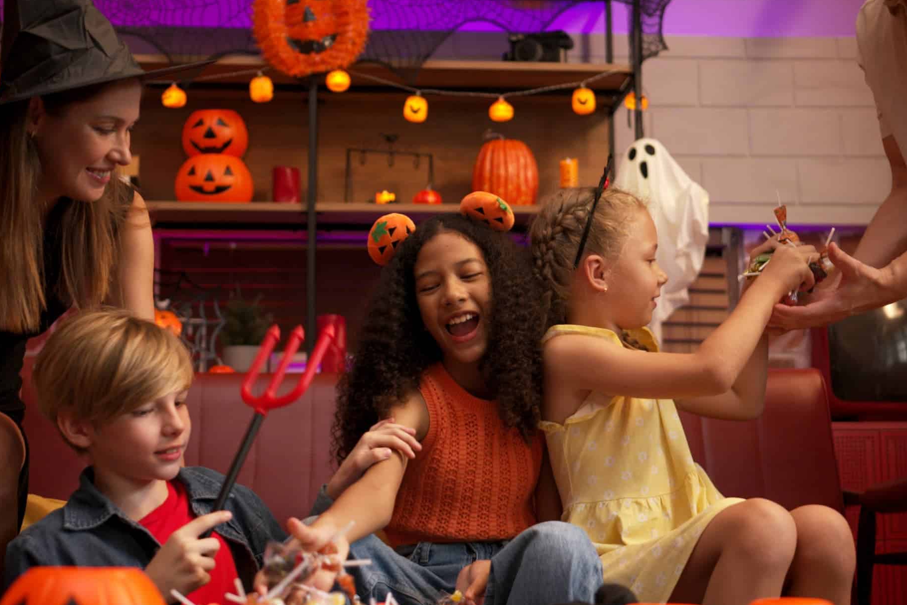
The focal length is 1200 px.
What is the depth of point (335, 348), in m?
3.598
